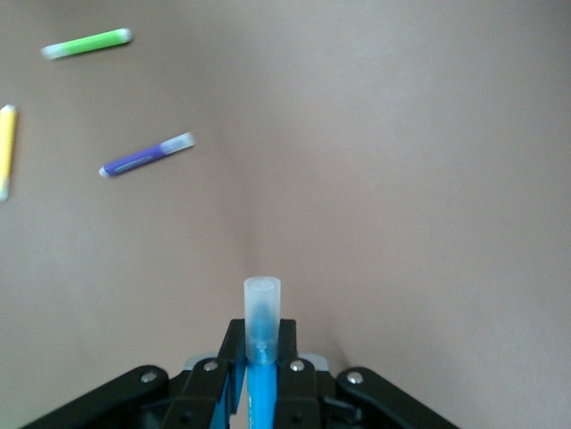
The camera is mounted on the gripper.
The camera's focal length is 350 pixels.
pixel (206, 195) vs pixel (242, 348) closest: Pixel (242, 348)
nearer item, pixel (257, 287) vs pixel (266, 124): Pixel (257, 287)
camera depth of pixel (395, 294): 34 centimeters
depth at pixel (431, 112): 33 centimeters
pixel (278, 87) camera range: 37 centimeters
